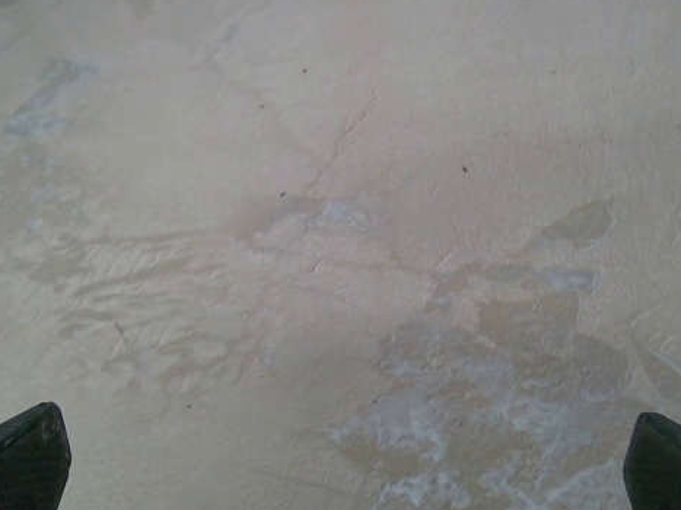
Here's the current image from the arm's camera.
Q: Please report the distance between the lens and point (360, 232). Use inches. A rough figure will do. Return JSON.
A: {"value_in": 8}
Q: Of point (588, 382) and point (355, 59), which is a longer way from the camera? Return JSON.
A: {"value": "point (355, 59)"}
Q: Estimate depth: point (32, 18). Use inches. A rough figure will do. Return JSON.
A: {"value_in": 12}
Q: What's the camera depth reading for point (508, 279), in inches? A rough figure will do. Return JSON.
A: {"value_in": 7}
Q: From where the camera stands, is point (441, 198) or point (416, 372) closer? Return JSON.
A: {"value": "point (416, 372)"}
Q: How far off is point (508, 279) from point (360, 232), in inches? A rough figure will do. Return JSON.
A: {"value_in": 2}
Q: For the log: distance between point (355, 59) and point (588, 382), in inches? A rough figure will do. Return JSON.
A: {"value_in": 7}
